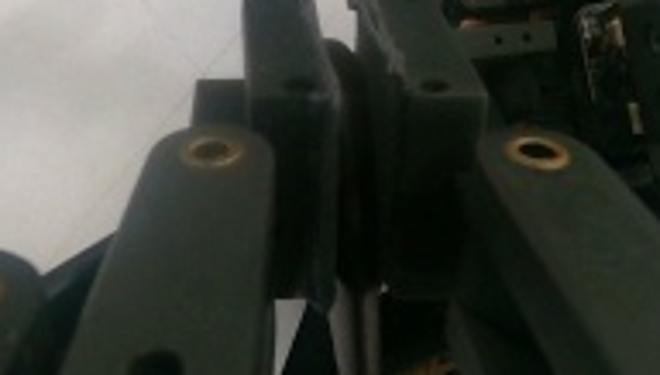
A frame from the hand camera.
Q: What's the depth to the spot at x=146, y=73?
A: 32.4 cm
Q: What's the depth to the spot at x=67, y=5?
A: 29.7 cm
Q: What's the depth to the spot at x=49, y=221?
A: 25.5 cm
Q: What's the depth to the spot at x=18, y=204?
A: 24.8 cm
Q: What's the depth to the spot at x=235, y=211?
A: 7.2 cm
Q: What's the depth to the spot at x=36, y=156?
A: 25.9 cm
